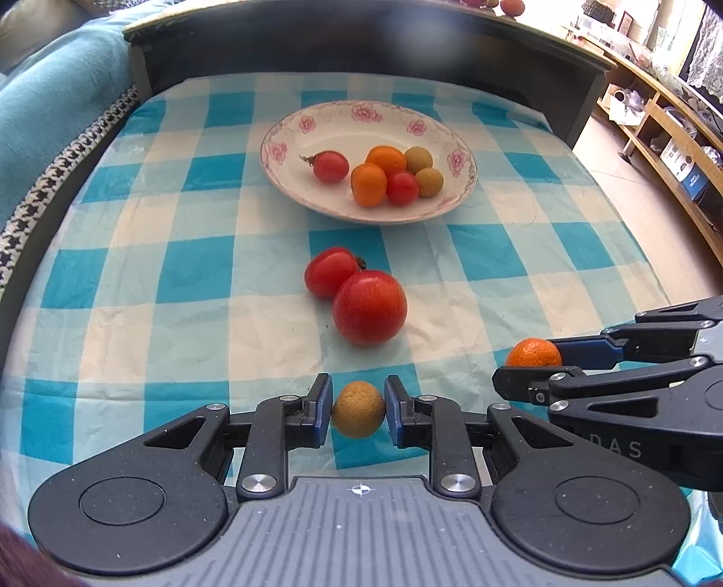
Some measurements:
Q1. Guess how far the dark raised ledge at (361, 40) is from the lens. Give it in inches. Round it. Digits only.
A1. 12

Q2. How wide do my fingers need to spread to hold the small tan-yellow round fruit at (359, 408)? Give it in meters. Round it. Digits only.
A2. 0.02

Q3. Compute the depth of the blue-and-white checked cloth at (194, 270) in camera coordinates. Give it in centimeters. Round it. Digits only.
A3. 22

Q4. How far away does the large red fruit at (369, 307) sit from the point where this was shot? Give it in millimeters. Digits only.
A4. 181

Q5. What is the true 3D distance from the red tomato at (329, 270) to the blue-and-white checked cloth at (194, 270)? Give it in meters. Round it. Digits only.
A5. 0.10

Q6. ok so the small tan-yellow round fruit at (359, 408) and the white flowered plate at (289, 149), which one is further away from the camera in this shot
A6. white flowered plate

